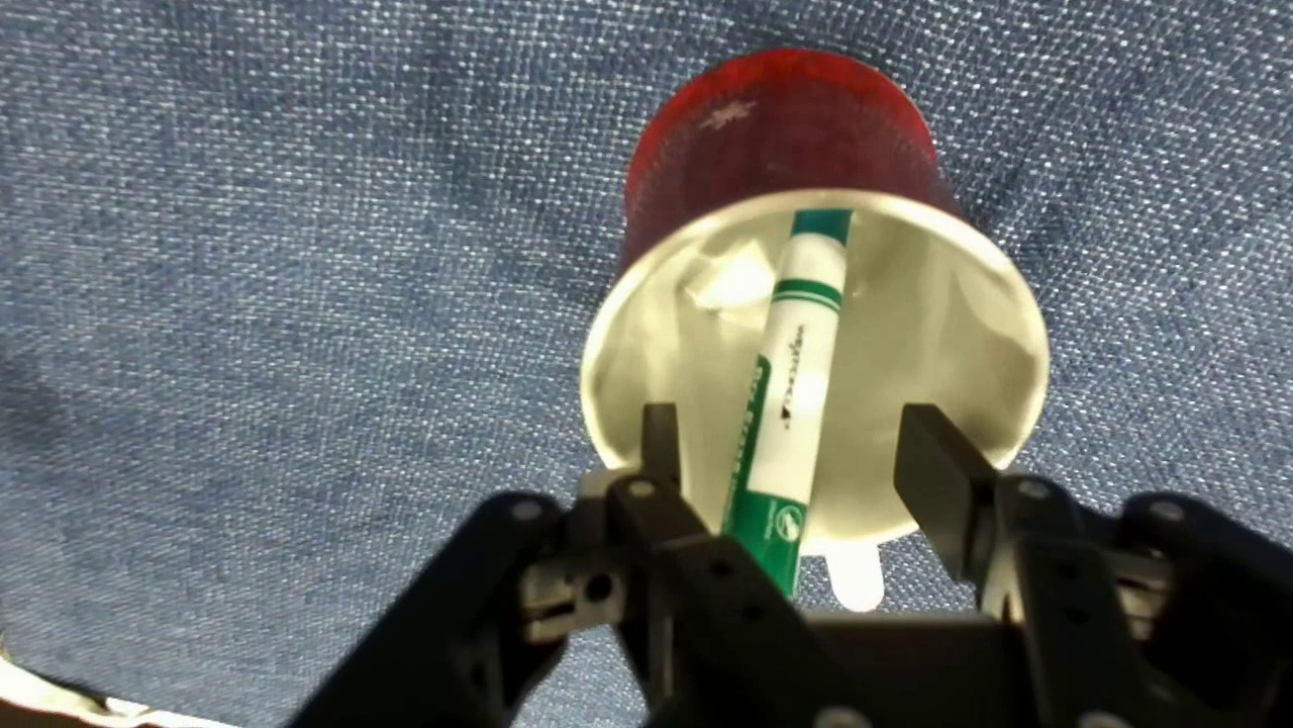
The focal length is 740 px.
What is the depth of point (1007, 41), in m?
0.188
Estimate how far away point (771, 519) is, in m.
0.145
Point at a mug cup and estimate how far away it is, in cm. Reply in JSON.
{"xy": [778, 143], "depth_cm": 15.3}
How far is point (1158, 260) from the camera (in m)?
0.221
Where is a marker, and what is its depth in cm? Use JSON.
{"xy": [800, 373], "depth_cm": 16.0}
